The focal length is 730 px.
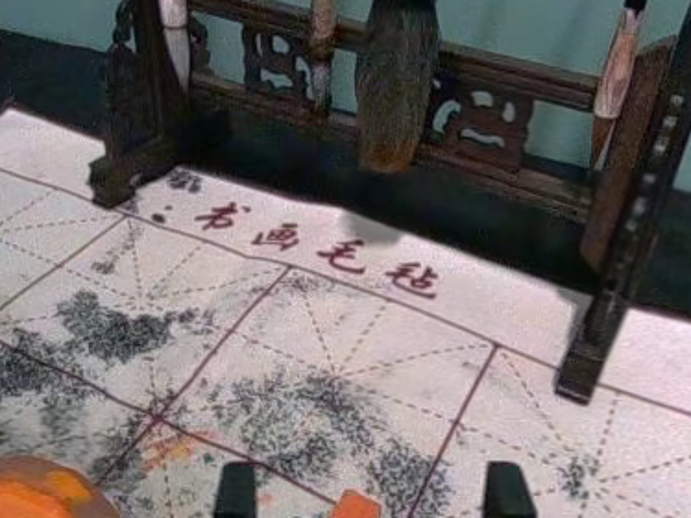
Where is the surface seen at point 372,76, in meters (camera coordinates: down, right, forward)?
(-0.069, 0.010, 0.276)

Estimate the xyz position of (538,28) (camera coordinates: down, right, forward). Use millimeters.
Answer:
(-124, 104, 392)

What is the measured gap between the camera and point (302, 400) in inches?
10.98

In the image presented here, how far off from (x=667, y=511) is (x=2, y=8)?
22.54 inches

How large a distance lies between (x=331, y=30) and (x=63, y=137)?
21.4 cm

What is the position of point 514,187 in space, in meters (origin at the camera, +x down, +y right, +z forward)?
(-0.029, 0.070, 0.301)

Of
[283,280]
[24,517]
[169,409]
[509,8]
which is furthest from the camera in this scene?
[509,8]

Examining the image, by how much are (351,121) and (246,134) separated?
0.125 metres

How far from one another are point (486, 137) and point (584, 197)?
48mm

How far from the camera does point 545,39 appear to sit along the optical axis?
394mm

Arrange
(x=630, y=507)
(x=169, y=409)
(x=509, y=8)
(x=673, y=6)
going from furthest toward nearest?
(x=509, y=8) → (x=673, y=6) → (x=169, y=409) → (x=630, y=507)

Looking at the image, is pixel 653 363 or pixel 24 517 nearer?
pixel 24 517

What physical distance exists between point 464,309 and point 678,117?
0.385 ft

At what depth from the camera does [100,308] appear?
1.053 ft

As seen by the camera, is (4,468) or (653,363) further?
(653,363)

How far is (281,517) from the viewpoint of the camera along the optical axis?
24.0 centimetres

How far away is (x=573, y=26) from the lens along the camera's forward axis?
383 mm

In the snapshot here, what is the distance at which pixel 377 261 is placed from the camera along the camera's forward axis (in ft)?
1.125

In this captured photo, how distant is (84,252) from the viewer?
35.1 centimetres

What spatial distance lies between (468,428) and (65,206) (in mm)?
240

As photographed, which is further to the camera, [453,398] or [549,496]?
[453,398]

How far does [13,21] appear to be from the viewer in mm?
568

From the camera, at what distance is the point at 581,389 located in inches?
10.92
